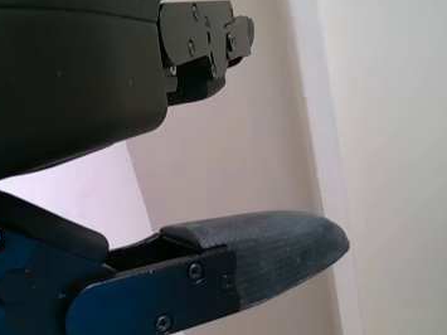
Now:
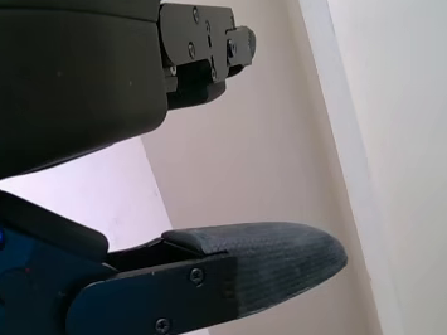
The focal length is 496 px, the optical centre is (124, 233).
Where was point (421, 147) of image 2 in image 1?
[391, 130]
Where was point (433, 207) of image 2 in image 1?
[398, 188]
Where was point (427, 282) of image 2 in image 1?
[386, 260]
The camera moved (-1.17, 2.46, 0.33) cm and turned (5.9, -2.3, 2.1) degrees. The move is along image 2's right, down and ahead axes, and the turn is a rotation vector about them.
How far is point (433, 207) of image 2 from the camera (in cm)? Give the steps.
In image 1: (398, 188)
Lens distortion: small
Without the rotation = (398, 188) rotated by (-5.9, 2.3, -2.1) degrees = (422, 228)
Disparity in y = 228 - 207 = 21 px
Pixels from centre = 228 - 233 = -5 px
Depth = (focal length * move down - pixels from centre * move ahead) / disparity = (496 * 2.46 - (-5) * 0.33) / 21 = (1220.16 - (-1.65)) / 21 = 1221.81 / 21 = 58.2 cm
